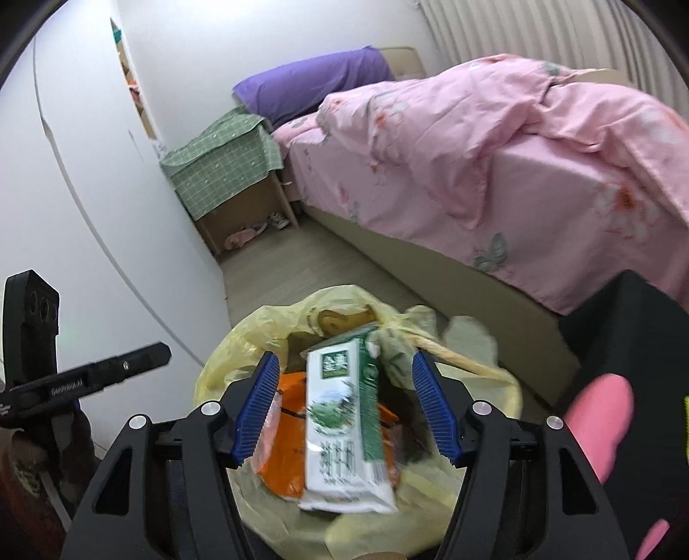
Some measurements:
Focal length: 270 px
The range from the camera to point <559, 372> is 0.391 meters.
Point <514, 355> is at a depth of 0.518 meters.
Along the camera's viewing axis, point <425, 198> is 0.554 meters out.
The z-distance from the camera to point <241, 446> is 0.064 meters.
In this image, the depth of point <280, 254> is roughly 1.474 meters.
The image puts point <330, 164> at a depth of 0.910 meters.
